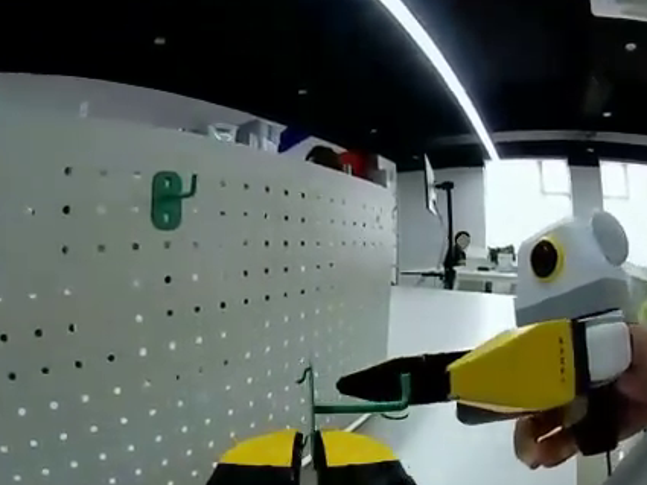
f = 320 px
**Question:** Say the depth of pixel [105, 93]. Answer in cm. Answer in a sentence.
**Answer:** Relative to the camera, pixel [105, 93] sits at a depth of 208.5 cm.

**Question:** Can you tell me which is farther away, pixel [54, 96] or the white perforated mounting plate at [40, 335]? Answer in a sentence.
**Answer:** From the camera's viewpoint, the farther of pixel [54, 96] and the white perforated mounting plate at [40, 335] is pixel [54, 96].

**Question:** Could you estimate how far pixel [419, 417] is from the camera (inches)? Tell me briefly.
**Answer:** Pixel [419, 417] appears at a camera distance of 18.1 in.

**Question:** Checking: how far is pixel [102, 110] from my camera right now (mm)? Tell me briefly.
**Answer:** Looking through the camera, pixel [102, 110] is about 2081 mm away.

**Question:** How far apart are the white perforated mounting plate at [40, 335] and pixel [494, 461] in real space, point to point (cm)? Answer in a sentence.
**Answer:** The segment joining the white perforated mounting plate at [40, 335] and pixel [494, 461] has a length of 50.9 cm.

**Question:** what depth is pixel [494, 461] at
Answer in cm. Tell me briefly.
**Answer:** Measured from the camera, pixel [494, 461] is 31.5 cm away.

